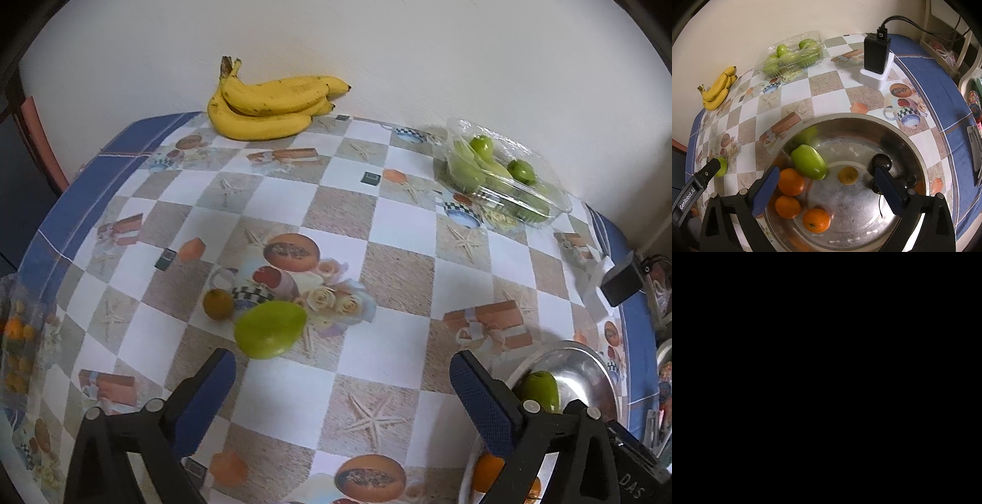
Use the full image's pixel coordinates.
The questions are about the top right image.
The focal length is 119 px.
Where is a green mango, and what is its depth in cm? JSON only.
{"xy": [808, 162], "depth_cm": 14.8}
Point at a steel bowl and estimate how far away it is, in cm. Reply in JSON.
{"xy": [900, 135], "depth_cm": 13.4}
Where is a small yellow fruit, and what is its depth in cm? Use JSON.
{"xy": [847, 175], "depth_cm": 14.2}
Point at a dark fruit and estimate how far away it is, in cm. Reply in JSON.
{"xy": [882, 162], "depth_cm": 13.8}
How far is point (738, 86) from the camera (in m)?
0.324
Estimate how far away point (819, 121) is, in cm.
16.3
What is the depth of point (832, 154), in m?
0.175
